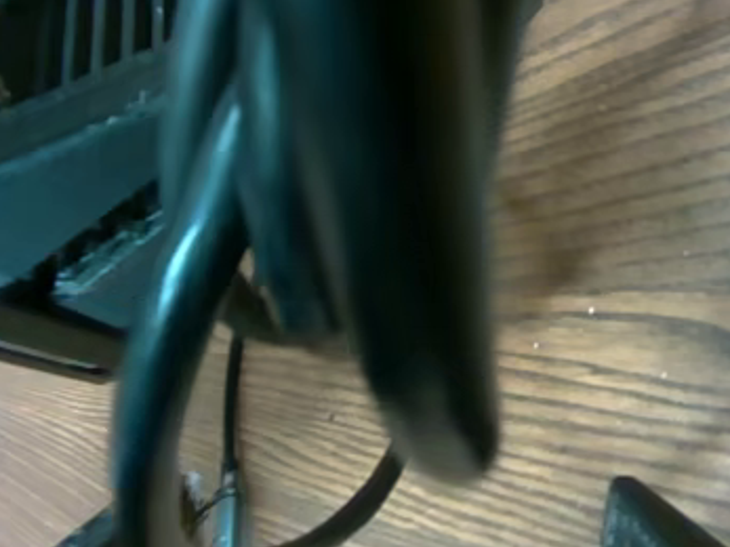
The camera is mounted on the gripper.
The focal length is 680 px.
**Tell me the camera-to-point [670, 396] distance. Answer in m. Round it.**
0.16 m

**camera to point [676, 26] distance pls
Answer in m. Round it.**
0.18 m

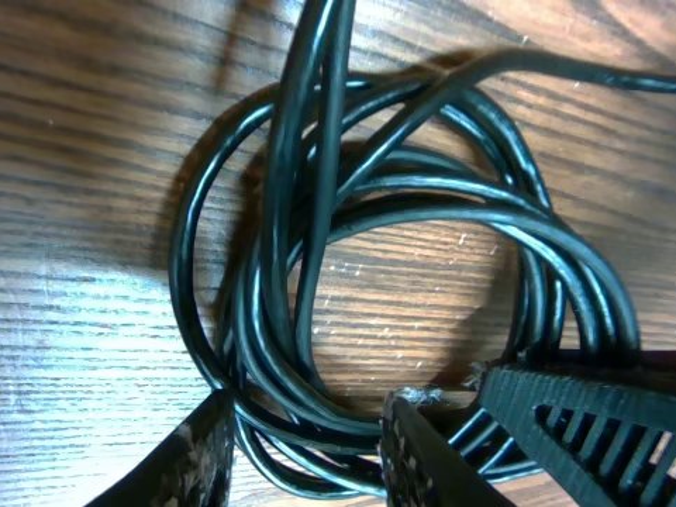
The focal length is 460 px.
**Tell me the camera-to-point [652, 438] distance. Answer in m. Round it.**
0.11 m

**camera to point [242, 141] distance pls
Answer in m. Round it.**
0.09 m

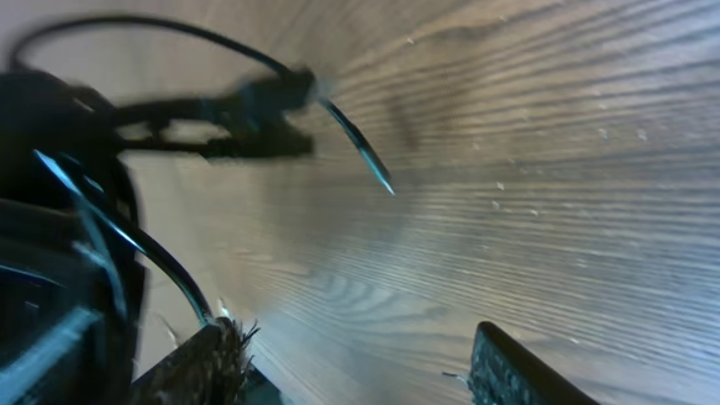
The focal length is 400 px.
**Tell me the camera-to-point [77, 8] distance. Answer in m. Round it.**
0.70 m

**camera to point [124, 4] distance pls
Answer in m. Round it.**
0.68 m

